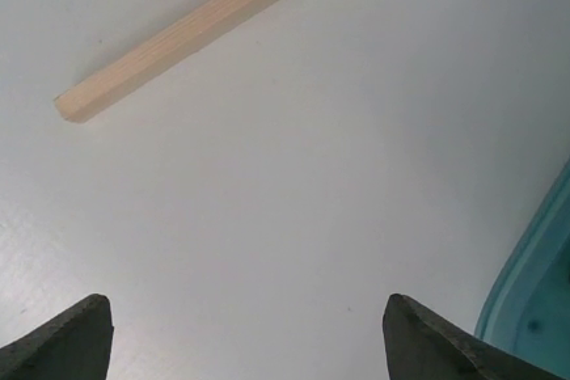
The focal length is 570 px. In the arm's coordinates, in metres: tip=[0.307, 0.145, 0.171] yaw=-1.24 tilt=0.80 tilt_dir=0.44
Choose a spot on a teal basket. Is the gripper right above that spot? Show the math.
Teal basket: pixel (548, 325)
Where the gripper would land: (282, 242)
Gap right in the picture ≈ 0.141 m
Gap up in the picture ≈ -0.043 m
Picture right, in the arm's axes = (cos(yaw), sin(yaw)) = (cos(-1.24), sin(-1.24)) = (0.325, -0.946)
Picture up, in the arm's axes = (-sin(yaw), cos(yaw)) = (0.946, 0.325)
Move = gap right × picture right + gap up × picture up = 0.141 × (0.325, -0.946) + (-0.043) × (0.946, 0.325) = (0.005, -0.147) m
New position = tip + move = (0.307, 0.145) + (0.005, -0.147) = (0.312, -0.002) m
Length of the move = √(0.005² + (-0.147)²) = 0.147 m
Lined up (within 0.02 m)? 0.147 ≥ 0.02, so no
